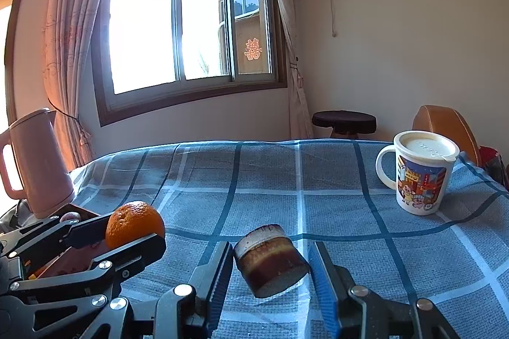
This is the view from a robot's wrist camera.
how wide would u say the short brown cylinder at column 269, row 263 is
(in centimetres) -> 3.0cm
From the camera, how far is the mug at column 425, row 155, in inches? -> 9.0in
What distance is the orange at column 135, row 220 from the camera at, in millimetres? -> 127mm
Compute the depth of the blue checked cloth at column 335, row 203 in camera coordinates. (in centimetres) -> 31.2cm
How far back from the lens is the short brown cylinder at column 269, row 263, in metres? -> 0.104m
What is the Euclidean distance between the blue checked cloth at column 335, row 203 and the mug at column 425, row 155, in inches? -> 5.6in
